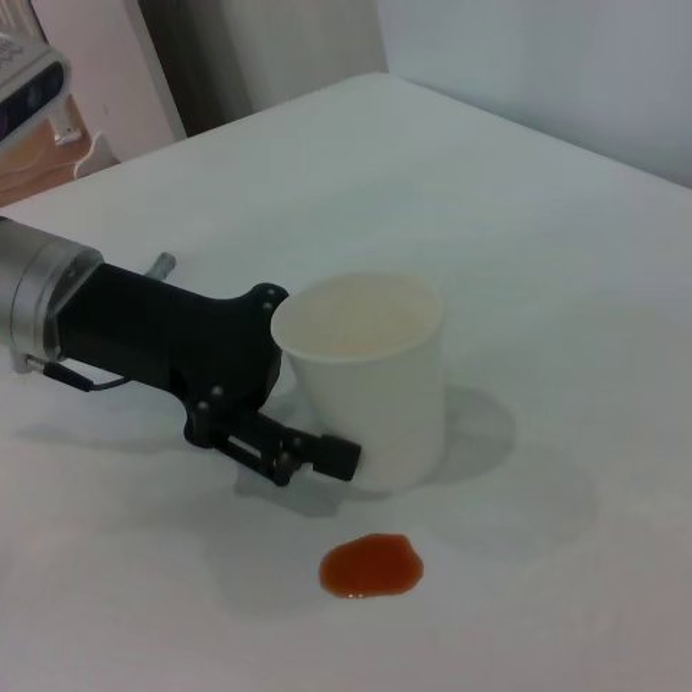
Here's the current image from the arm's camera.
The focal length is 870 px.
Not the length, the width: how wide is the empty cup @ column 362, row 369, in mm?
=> 63 mm wide.
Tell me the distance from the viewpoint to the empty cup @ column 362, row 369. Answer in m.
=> I'd estimate 0.348 m.
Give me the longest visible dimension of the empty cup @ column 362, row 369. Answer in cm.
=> 9.9 cm end to end.
